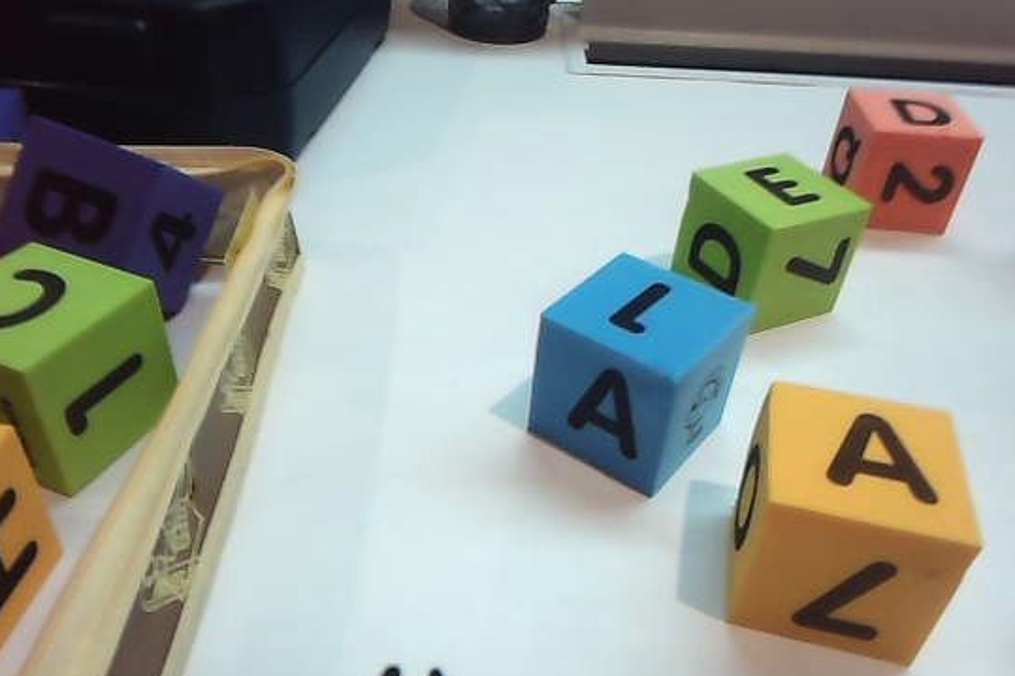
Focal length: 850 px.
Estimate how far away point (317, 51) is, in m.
0.451
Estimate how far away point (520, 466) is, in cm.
28.5
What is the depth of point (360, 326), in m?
0.343
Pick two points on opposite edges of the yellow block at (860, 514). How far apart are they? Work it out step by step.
Real span ≈ 7.0 cm
Edges: (828, 646), (889, 401)
Span in the image = √((889 - 828)² + (646 - 401)²) = 252 px
